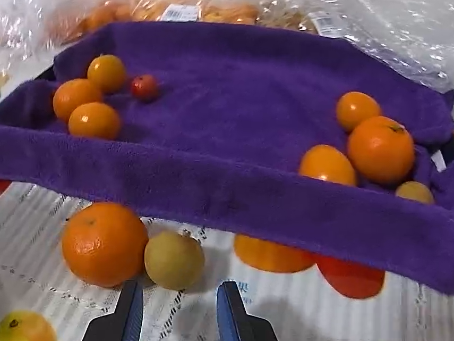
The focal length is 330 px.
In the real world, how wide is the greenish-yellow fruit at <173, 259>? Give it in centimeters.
2.7 centimeters

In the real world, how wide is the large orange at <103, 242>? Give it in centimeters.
3.9 centimeters

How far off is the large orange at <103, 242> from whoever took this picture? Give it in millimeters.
138 millimeters

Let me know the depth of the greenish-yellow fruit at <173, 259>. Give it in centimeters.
14.1 centimeters

